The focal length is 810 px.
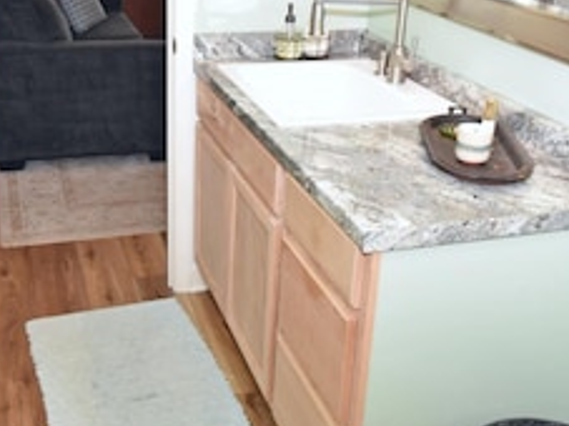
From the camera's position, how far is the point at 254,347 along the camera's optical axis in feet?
7.37

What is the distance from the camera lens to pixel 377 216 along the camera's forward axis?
1476mm

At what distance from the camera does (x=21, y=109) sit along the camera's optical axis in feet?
12.3

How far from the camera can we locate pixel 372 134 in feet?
6.40

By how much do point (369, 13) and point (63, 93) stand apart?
1725 millimetres

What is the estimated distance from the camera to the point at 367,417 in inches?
63.0

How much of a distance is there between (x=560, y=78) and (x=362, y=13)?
3.17 feet

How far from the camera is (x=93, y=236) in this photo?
10.7 ft

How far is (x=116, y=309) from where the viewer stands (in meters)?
2.76

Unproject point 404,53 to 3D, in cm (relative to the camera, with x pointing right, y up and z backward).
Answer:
(34, 46, -235)

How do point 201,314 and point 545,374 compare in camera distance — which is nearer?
point 545,374

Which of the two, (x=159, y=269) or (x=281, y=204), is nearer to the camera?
(x=281, y=204)

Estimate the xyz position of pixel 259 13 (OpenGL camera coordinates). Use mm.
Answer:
(-84, 638, -2579)

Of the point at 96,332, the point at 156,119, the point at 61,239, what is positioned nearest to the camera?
the point at 96,332

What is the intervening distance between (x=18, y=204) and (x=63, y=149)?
0.46 m

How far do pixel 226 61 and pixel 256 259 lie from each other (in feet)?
2.43

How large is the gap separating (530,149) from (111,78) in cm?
240

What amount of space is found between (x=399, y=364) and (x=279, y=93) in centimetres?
101

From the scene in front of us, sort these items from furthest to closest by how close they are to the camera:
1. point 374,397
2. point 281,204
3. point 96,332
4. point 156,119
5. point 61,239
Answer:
point 156,119 > point 61,239 > point 96,332 > point 281,204 > point 374,397

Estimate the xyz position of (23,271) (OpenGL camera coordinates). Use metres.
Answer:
(-0.98, -0.22, -2.97)

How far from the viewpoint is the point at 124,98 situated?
151 inches

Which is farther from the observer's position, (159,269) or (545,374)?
(159,269)

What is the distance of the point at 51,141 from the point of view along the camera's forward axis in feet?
12.6
